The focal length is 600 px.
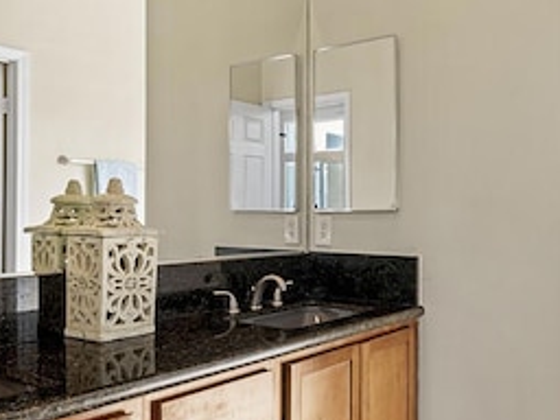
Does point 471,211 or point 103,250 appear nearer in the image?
point 103,250

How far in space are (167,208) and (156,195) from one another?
65 mm

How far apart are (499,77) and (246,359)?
49.3 inches

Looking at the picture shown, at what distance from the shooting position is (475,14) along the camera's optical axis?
2032 mm

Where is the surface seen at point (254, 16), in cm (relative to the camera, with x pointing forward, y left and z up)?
(243, 7, 76)

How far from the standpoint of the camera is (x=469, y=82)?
2045 millimetres

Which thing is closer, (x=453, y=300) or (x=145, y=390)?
(x=145, y=390)

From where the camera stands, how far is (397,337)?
2.08m

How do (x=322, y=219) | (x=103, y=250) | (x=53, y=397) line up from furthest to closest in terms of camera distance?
(x=322, y=219)
(x=103, y=250)
(x=53, y=397)

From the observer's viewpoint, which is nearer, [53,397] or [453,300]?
[53,397]

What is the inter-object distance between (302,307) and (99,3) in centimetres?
124

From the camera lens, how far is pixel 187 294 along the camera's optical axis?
2228 millimetres

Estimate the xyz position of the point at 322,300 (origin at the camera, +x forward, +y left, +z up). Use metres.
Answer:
(2.46, -0.19, -0.37)

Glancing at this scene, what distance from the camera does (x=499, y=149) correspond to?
1959 mm

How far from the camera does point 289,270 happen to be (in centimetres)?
250

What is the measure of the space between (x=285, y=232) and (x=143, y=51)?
2.84 ft

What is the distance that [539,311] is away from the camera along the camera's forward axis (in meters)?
1.86

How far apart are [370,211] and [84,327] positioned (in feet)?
3.56

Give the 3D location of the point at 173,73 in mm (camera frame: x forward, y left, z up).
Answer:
(2227, 336, 473)

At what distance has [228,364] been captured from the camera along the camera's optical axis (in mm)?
1515

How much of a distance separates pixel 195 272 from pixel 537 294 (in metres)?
1.20

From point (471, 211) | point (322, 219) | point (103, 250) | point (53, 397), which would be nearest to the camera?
point (53, 397)

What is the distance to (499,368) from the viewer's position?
195cm
